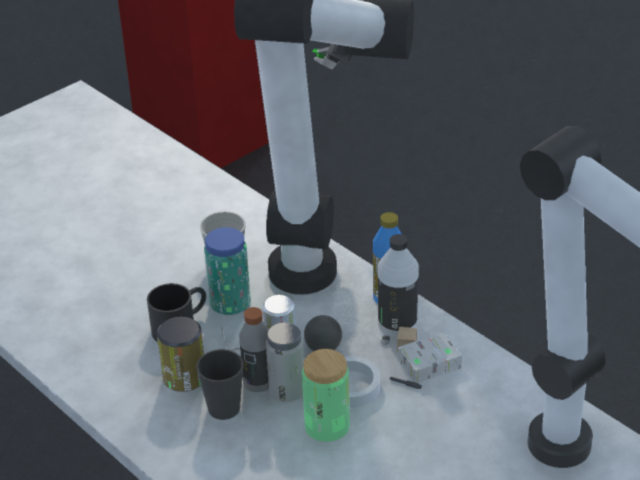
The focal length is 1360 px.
0.02 m of clearance, enough for the jar seen at (x=285, y=362)?
no
In the real world, how wide is the box seen at (x=429, y=357)? Reply in plain English.
Side to side, the width of the box seen at (x=429, y=357) is about 0.09 m.
Can you tell whether the bottle seen at (x=254, y=351) is broader than 0.07 m?
no
Tell me how far into the scene the box seen at (x=429, y=357) sits, measured from the camera. Reply in plain English.
The box seen at (x=429, y=357) lies at roughly 2.30 m from the camera.
For the log: distance between the jar seen at (x=285, y=362) and the box seen at (x=429, y=357)? Reply in plain English.
Straight-line distance, the jar seen at (x=285, y=362) to the box seen at (x=429, y=357): 0.26 m.
Estimate the distance from the camera to the jar seen at (x=285, y=362). Reply in plain English.
The jar seen at (x=285, y=362) sits 2.20 m from the camera.
